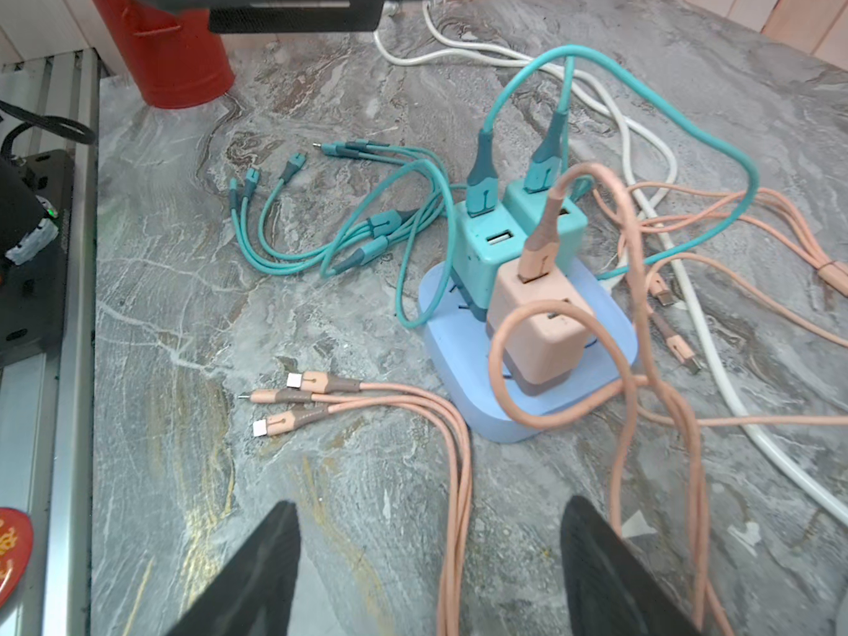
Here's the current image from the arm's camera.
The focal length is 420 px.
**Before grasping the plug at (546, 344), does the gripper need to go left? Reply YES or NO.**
NO

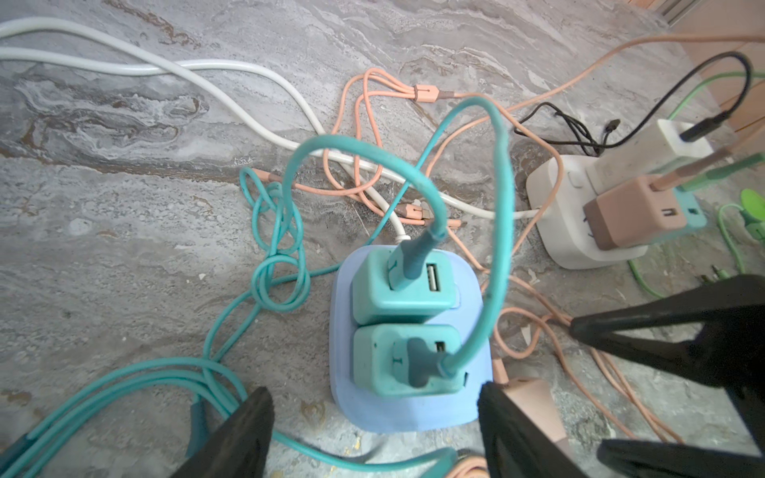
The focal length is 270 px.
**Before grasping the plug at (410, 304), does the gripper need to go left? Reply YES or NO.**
NO

